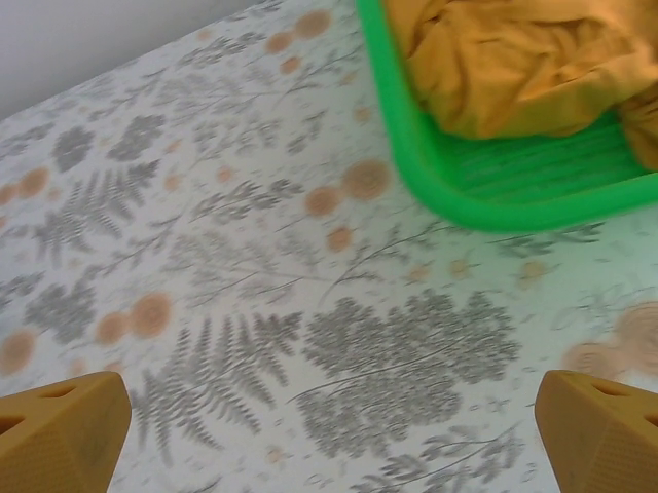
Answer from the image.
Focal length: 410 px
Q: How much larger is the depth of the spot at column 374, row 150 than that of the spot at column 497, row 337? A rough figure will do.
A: 79 mm
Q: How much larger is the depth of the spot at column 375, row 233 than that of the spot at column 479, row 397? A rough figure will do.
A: 61 mm
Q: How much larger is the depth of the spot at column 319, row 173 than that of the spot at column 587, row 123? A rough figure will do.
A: 72 mm
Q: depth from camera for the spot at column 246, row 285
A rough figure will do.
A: 330 mm
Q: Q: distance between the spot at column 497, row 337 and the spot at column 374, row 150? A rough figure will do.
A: 176 mm
